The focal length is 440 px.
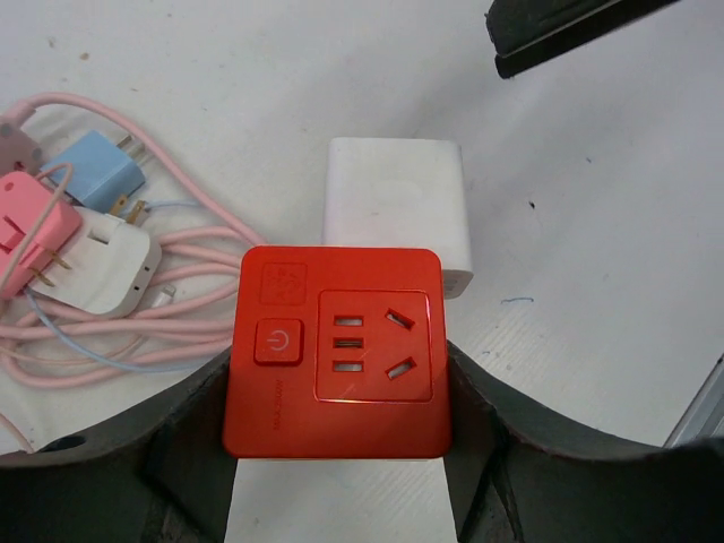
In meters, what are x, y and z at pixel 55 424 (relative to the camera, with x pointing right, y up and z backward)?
(-0.184, -0.088, -0.256)

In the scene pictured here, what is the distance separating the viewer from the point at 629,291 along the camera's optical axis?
12.58 inches

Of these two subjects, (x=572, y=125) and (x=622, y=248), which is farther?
(x=572, y=125)

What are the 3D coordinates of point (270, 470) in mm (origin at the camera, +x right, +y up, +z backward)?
(-59, -116, -262)

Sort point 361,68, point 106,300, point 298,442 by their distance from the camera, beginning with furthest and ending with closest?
point 361,68 > point 106,300 > point 298,442

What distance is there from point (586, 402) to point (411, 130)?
23.1 centimetres

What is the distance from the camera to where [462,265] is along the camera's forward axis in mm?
149

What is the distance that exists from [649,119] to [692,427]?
245mm

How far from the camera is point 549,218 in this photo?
0.330 m

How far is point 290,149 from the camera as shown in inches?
12.73

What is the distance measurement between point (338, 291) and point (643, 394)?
0.900ft

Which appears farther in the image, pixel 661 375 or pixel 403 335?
pixel 661 375

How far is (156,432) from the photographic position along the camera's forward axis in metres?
0.078

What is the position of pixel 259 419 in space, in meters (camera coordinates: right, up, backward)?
(-0.027, -0.036, -0.109)

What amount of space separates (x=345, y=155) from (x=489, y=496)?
0.403ft

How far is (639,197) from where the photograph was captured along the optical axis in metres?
0.343

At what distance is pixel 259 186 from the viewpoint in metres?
0.312

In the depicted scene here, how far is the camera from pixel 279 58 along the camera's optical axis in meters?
0.345

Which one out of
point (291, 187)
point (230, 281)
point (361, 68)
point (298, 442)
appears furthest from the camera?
point (361, 68)

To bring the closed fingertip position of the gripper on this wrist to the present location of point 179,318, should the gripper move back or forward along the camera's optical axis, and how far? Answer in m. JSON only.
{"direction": "forward", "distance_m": 0.129}

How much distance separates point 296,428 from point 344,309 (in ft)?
0.108

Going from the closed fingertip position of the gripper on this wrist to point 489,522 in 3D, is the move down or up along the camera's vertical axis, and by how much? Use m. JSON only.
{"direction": "down", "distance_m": 0.023}

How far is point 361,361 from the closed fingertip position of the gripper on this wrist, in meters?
0.033

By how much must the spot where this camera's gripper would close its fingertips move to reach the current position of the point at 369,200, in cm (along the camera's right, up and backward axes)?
(0.8, 5.1, -0.8)

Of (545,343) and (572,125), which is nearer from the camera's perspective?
(545,343)

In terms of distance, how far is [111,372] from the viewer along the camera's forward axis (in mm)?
259

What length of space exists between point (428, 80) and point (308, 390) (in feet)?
1.021
